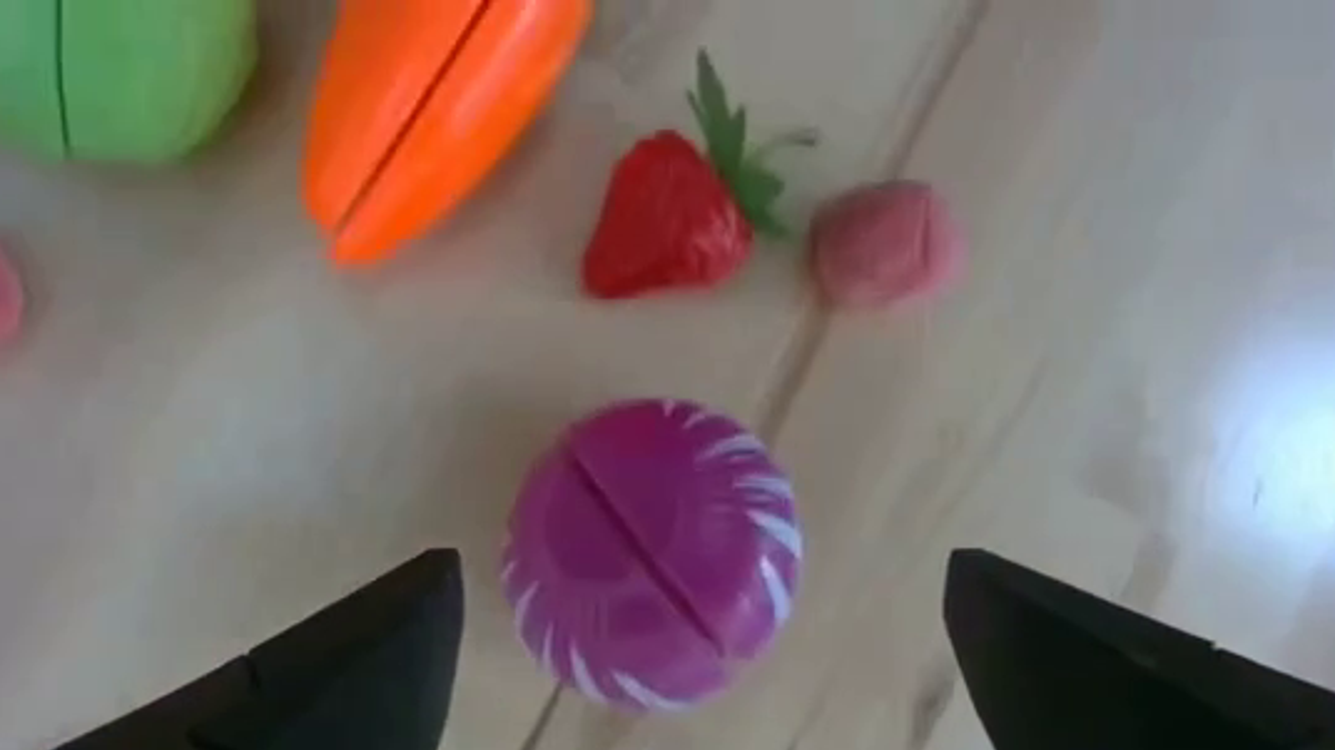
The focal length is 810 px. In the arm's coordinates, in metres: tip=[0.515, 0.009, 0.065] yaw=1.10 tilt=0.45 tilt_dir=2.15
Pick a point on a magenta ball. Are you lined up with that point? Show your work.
Magenta ball: pixel (651, 546)
Spot straight below the gripper: (689, 571)
Offset right in the picture ≈ -0.006 m
Offset up in the picture ≈ 0.004 m
Picture right, in the arm's axes = (cos(yaw), sin(yaw)) = (cos(1.10), sin(1.10)) = (0.454, 0.891)
Picture up, in the arm's axes = (-sin(yaw), cos(yaw)) = (-0.891, 0.454)
Move = offset right * picture right + offset up * picture up = -0.006 * (0.454, 0.891) + 0.004 * (-0.891, 0.454) = (-0.006, -0.004) m
Target = tip + move = (0.515, 0.009) + (-0.006, -0.004) = (0.509, 0.005) m
Length of the move = sqrt((-0.006)^2 + (-0.004)^2) = 0.007 m
Lined up (within 0.02 m)? 0.007 < 0.02, so yes
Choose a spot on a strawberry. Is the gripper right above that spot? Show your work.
Strawberry: pixel (691, 198)
Spot straight below the gripper: (689, 571)
Offset right in the picture ≈ 0.006 m
Offset up in the picture ≈ 0.068 m
Picture right, in the arm's axes = (cos(yaw), sin(yaw)) = (cos(1.10), sin(1.10)) = (0.454, 0.891)
Picture up, in the arm's axes = (-sin(yaw), cos(yaw)) = (-0.891, 0.454)
Move = offset right * picture right + offset up * picture up = 0.006 * (0.454, 0.891) + 0.068 * (-0.891, 0.454) = (-0.058, 0.036) m
Target = tip + move = (0.515, 0.009) + (-0.058, 0.036) = (0.457, 0.045) m
Length of the move = sqrt((-0.058)^2 + 0.036^2) = 0.068 m
Lined up (within 0.02 m)? 0.068 >= 0.02, so no
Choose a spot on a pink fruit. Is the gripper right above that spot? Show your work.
Pink fruit: pixel (885, 235)
Spot straight below the gripper: (689, 571)
Offset right in the picture ≈ 0.049 m
Offset up in the picture ≈ 0.065 m
Picture right, in the arm's axes = (cos(yaw), sin(yaw)) = (cos(1.10), sin(1.10)) = (0.454, 0.891)
Picture up, in the arm's axes = (-sin(yaw), cos(yaw)) = (-0.891, 0.454)
Move = offset right * picture right + offset up * picture up = 0.049 * (0.454, 0.891) + 0.065 * (-0.891, 0.454) = (-0.036, 0.073) m
Target = tip + move = (0.515, 0.009) + (-0.036, 0.073) = (0.479, 0.082) m
Length of the move = sqrt((-0.036)^2 + 0.073^2) = 0.081 m
Lined up (within 0.02 m)? 0.081 >= 0.02, so no
